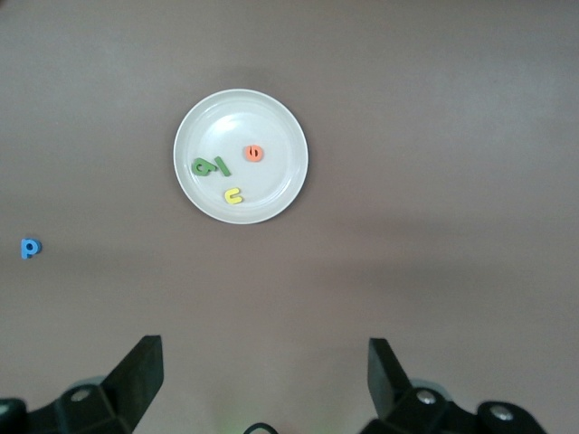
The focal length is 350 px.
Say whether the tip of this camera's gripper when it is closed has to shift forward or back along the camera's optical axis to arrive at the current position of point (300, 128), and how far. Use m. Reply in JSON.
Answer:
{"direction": "forward", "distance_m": 0.347}

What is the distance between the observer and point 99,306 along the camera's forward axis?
1.934 feet

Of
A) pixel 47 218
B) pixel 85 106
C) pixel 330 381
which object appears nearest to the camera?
pixel 85 106

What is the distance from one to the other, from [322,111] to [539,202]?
394 mm

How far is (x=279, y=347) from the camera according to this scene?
62.1cm

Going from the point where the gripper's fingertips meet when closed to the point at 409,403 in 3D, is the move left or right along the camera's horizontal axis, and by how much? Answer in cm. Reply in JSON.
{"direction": "right", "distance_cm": 4.5}

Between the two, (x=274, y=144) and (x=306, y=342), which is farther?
(x=306, y=342)

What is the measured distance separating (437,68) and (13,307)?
31.00 inches

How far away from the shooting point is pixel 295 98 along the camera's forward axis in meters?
0.525

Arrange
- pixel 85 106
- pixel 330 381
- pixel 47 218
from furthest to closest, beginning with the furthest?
pixel 330 381, pixel 47 218, pixel 85 106

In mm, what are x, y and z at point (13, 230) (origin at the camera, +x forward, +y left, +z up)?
(554, 445, -19)

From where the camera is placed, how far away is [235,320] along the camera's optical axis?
605 mm

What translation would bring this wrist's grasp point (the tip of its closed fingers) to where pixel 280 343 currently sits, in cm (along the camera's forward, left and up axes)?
(45.5, 1.0, -16.1)

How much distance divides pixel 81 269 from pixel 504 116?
723mm

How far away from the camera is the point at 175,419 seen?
64.8 centimetres

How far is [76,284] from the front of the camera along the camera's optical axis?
579 mm

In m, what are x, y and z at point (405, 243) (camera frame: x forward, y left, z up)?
(0.586, -0.191, -0.042)

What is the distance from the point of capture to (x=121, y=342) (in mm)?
606

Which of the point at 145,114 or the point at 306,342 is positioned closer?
the point at 145,114

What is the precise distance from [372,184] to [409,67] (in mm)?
184

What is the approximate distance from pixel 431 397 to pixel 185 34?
544 millimetres

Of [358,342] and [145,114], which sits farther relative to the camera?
[358,342]

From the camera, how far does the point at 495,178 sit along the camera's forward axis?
0.566 metres

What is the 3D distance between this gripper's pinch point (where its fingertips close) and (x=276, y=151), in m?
0.408

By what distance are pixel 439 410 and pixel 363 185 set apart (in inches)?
18.88

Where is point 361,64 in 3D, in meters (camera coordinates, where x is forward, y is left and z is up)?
(0.518, -0.103, 0.229)

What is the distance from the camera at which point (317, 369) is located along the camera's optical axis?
0.635 meters
